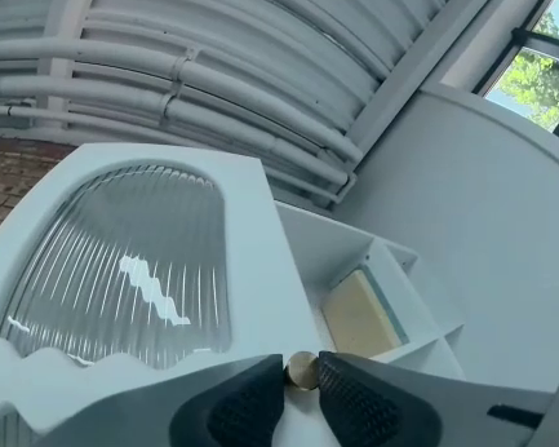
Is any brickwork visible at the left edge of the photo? Yes, there is some.
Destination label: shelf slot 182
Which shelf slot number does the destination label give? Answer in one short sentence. The label gives shelf slot 182.
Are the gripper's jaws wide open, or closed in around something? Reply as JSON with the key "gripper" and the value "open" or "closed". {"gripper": "closed"}
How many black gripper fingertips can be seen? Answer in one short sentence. There are two black gripper fingertips.
Point column 402, row 96 vs point column 458, row 353, which is nearer the lens? Point column 458, row 353
